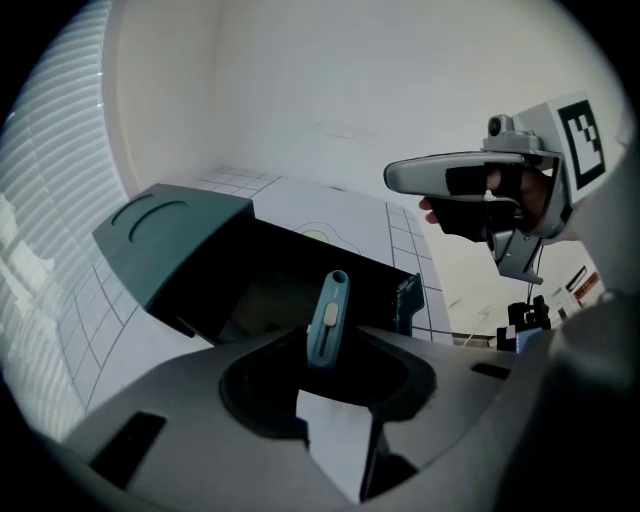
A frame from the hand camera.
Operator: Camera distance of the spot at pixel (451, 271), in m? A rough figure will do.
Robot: about 0.42 meters
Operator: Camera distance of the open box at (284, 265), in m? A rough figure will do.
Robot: about 0.18 meters
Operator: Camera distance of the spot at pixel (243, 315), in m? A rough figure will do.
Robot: about 0.14 meters
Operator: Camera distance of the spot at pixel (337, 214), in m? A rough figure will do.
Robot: about 0.28 meters
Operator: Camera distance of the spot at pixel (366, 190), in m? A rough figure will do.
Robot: about 0.35 meters
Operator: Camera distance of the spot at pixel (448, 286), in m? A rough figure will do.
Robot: about 0.46 meters
